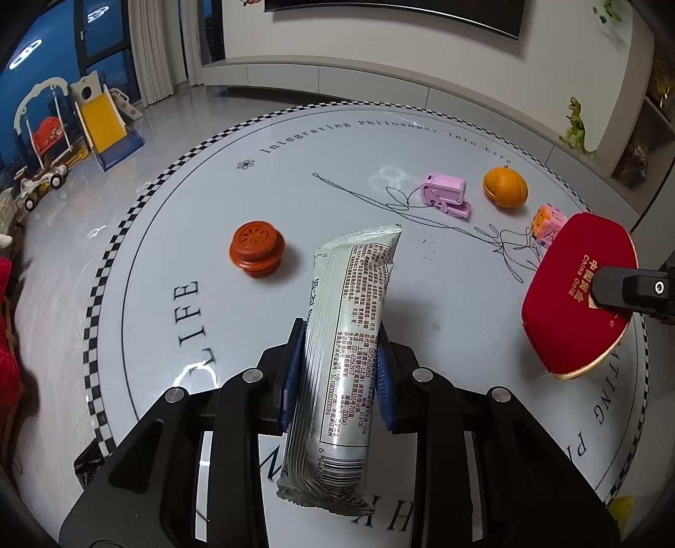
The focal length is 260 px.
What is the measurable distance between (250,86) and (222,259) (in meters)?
1.906

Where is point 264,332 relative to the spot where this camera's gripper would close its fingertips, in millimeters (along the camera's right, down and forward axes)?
(-53, 10, 46)

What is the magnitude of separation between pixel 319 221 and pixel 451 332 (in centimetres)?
15.4

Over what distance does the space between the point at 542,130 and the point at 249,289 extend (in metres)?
1.372

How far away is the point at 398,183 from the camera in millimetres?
294

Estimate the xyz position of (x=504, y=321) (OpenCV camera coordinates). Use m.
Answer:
(0.141, 0.045, 0.188)

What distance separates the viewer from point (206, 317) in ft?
0.587

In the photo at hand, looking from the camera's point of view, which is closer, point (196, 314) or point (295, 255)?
point (196, 314)

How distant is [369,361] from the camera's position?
0.092 m

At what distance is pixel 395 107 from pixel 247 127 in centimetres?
31.2

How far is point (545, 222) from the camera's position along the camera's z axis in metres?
0.228

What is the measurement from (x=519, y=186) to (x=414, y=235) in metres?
0.160

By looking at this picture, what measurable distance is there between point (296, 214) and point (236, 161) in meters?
0.147

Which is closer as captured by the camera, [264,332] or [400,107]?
[264,332]

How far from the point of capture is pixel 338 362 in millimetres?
92

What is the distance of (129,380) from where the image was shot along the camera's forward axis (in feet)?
0.453

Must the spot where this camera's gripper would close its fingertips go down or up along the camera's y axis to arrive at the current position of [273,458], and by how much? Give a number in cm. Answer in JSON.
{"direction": "down", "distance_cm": 8.0}

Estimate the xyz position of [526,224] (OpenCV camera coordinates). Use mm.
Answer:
(241, -57, 270)

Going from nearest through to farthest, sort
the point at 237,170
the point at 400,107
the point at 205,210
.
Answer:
the point at 205,210 < the point at 237,170 < the point at 400,107

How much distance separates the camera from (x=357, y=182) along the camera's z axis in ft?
0.950

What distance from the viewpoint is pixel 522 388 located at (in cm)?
15.2

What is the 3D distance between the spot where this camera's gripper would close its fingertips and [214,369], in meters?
0.096

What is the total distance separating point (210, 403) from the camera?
0.066 metres

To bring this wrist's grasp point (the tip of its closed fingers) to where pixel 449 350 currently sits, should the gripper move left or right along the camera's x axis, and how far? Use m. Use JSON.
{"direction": "right", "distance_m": 0.081}

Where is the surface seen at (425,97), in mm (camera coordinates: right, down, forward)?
(408, -821, 1004)

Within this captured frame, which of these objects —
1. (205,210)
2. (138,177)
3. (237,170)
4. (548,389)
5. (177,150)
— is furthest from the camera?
(177,150)

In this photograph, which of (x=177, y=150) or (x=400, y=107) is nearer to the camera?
(x=400, y=107)
